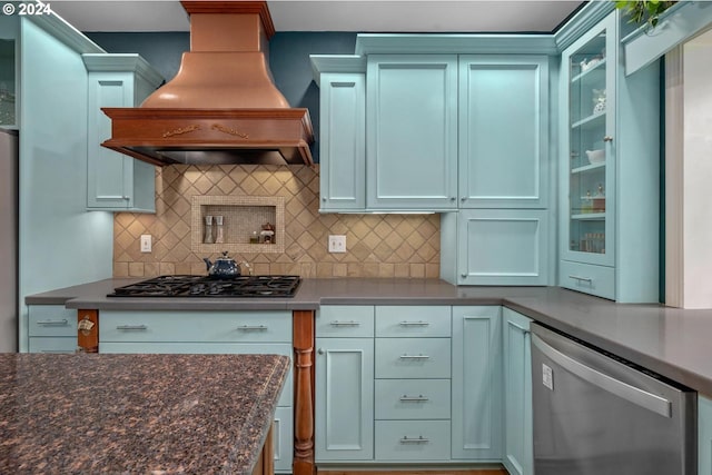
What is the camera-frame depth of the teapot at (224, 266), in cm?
255.9
